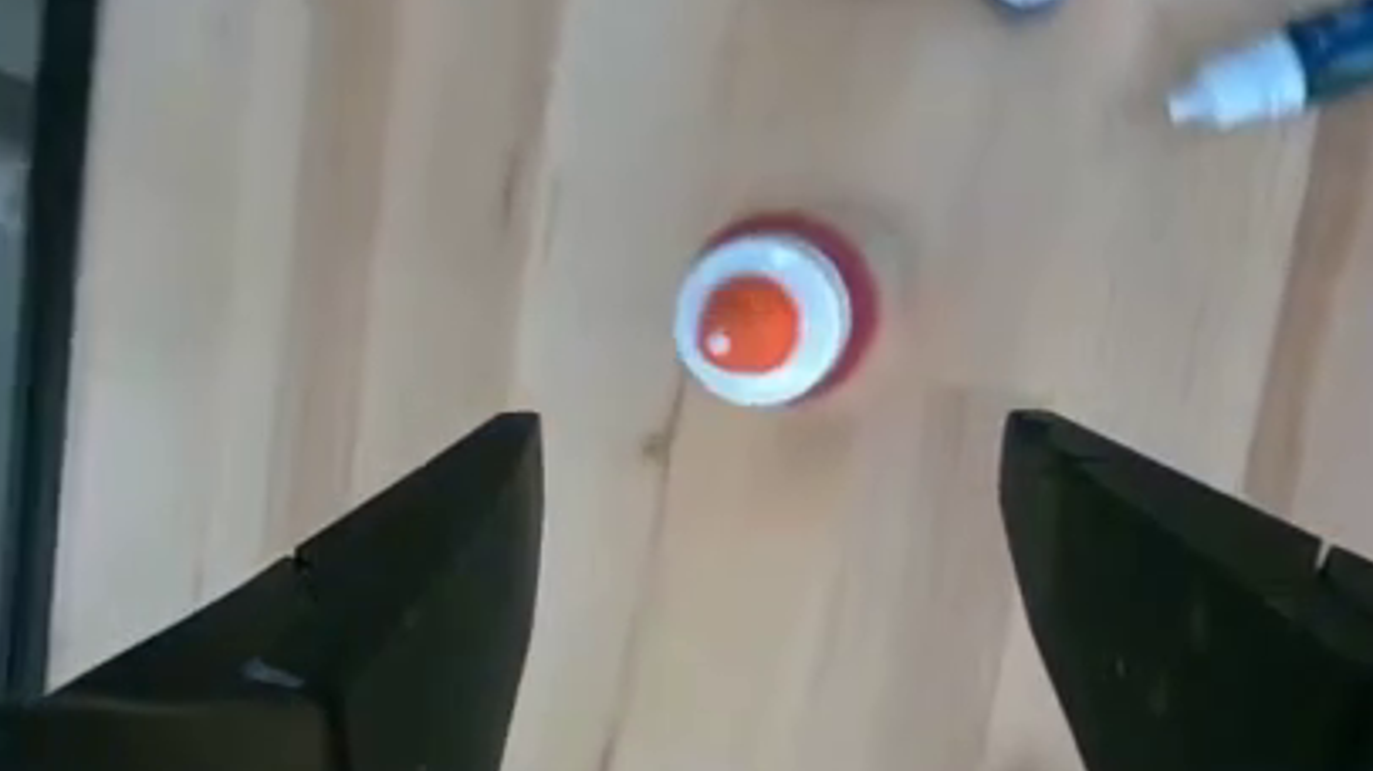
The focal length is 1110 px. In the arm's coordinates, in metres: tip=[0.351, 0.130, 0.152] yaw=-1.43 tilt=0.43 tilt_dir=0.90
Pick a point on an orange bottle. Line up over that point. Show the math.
Orange bottle: pixel (769, 316)
Going straight down, the gripper lands at: (938, 332)
Offset right in the image ≈ -0.017 m
Offset up in the image ≈ 0.010 m
Image right, in the arm's axes = (cos(yaw), sin(yaw)) = (cos(-1.43), sin(-1.43)) = (0.140, -0.990)
Image up, in the arm's axes = (-sin(yaw), cos(yaw)) = (0.990, 0.140)
Move = offset right × image right + offset up × image up = -0.017 × (0.140, -0.990) + 0.010 × (0.990, 0.140) = (0.008, 0.018) m
Target = tip + move = (0.351, 0.130) + (0.008, 0.018) = (0.359, 0.148) m
Distance to move = √(0.008² + 0.018²) = 0.01970 m
Already lined up (within 0.02 m)? 0.01970 < 0.02, so yes
